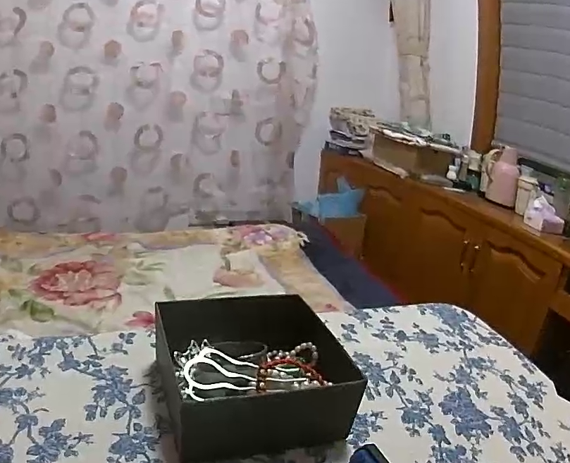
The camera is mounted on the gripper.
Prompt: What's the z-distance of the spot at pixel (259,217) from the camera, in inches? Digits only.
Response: 94

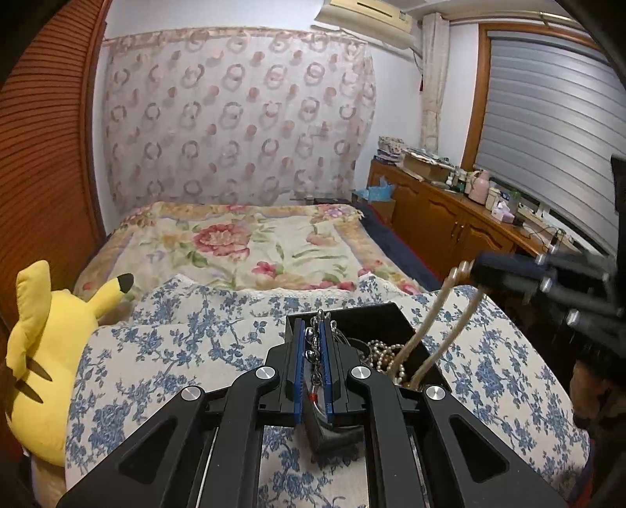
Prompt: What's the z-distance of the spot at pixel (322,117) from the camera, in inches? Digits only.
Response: 68

